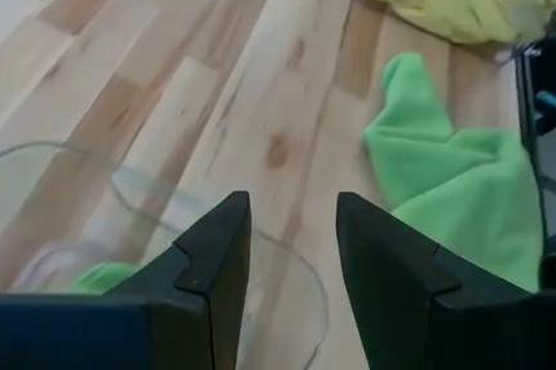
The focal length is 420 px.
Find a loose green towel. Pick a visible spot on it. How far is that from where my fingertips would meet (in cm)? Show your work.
Where the fingertips would meet: at (299, 213), depth ≈ 11.0 cm
Loose green towel: at (464, 175), depth ≈ 34.1 cm
Forward = object depth - fingertip depth = 34.1 - 11.0 = 23.1 cm
Right of the fingertips ≈ 15.7 cm
Down from the fingertips ≈ 0.9 cm
Distance = sqrt(forward^2 + right^2 + down^2) = sqrt(23.1^2 + 15.7^2 + 0.9^2) = 27.9 cm
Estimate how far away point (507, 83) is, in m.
0.503
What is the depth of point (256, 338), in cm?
27.9
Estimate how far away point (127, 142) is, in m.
0.323
